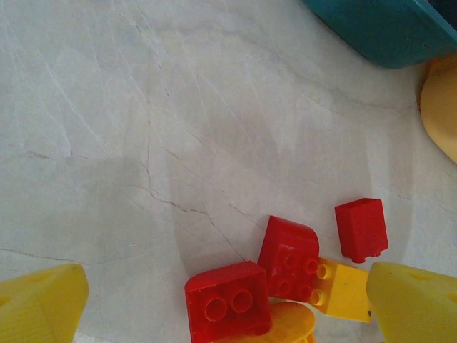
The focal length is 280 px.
Operator: Can you tell me if the yellow brick at (344, 289) is right or left of the yellow-orange bin at (439, 107) in this shot?
a) left
b) right
Robot: a
Operator: Which way, right or left, should the teal bin at (385, 28) be shifted to be centred horizontally in the image?
a) right
b) left
Robot: b
Operator: Picture-wise, does getting the yellow brick at (344, 289) to the yellow-orange bin at (439, 107) require moving it down or up?
a) down
b) up
Robot: b
Operator: In the image, to move the yellow-orange bin at (439, 107) to the teal bin at (385, 28), is the direction down or up?
a) up
b) down
Robot: a
